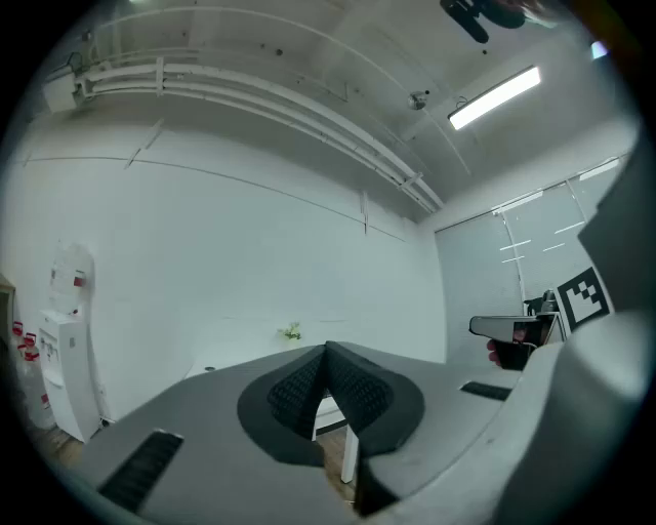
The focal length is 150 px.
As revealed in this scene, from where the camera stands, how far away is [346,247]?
1667 mm

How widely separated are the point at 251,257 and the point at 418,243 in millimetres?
2725

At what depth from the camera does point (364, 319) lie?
1.533 meters

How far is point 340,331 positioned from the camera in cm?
135.8

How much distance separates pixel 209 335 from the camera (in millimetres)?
843

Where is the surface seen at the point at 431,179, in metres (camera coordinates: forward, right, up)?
(2.635, 2.121, 1.700)

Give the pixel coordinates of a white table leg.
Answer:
[351, 450]

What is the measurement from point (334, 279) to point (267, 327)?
29.11 inches

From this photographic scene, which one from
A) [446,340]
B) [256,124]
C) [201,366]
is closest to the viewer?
[201,366]

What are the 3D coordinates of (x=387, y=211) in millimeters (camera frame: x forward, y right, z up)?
(2349, 965, 816)

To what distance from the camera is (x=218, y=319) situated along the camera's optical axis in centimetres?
90.8

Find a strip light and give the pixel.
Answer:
[494, 98]

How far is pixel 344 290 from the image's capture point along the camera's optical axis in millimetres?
1503

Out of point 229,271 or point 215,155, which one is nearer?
point 229,271

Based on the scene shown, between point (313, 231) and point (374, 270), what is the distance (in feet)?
2.833

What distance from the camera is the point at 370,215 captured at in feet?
6.743

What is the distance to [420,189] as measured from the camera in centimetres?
217.3

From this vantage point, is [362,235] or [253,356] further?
[362,235]

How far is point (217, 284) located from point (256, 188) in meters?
0.934
